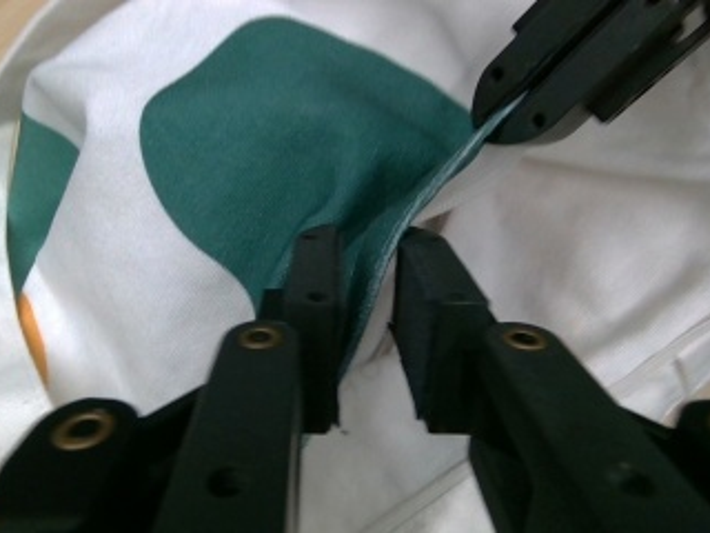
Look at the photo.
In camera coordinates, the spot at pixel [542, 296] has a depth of 7.4 inches.
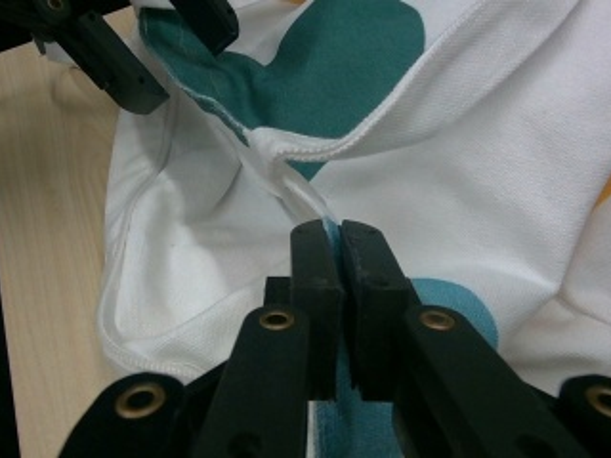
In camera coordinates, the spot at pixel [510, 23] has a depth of 4.2 inches.
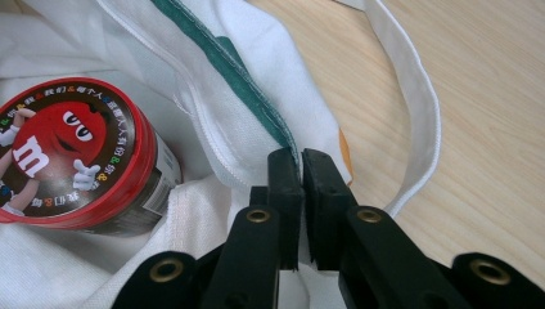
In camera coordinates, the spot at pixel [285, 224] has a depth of 3.2 inches.
